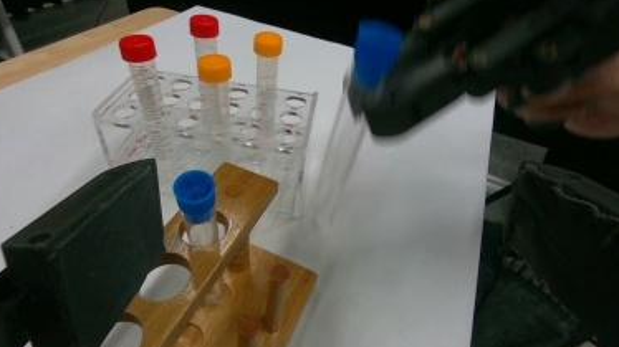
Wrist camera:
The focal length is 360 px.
teleop here, will the blue cap seen at [192, 185] fit between the pads at 1.1 inches open?
Yes.
I'm curious how wide the orange cap seen at [212, 63] is.
About 0.8 inches across.
When you look at this picture and think about how far things are from the camera, which would you say is nearer, the blue cap seen at [192, 185] or the orange cap seen at [212, 63]?
The blue cap is in front.
Tell me how long the blue cap seen at [192, 185] is, end to end.
It comes to about 0.8 inches.
Find the distance between the blue cap seen at [192, 185] and the orange cap seen at [212, 63].
Estimated: 4.1 inches.
